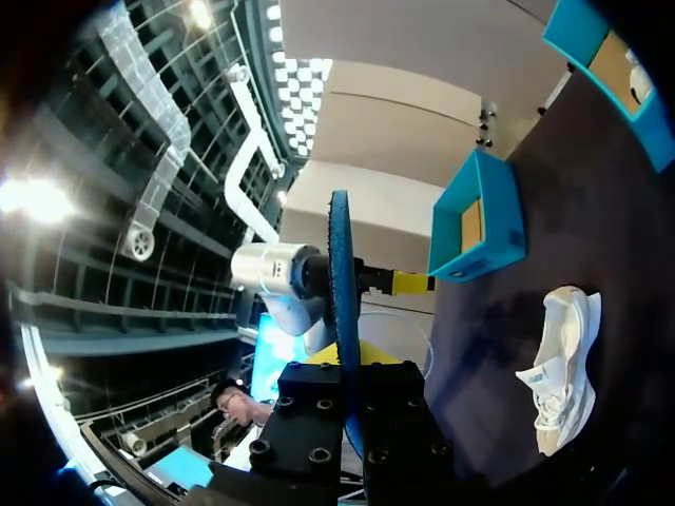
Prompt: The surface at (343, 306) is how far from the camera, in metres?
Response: The camera is 0.085 metres from the surface at (343, 306).

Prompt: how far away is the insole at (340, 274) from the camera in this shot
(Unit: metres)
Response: That's 0.085 metres.

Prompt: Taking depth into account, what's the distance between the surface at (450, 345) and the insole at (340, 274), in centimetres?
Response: Estimated: 79.5 centimetres.

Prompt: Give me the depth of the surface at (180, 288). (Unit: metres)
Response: Roughly 4.989 metres.

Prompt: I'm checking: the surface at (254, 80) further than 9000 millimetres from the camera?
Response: no

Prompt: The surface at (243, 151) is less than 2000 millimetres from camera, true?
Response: no

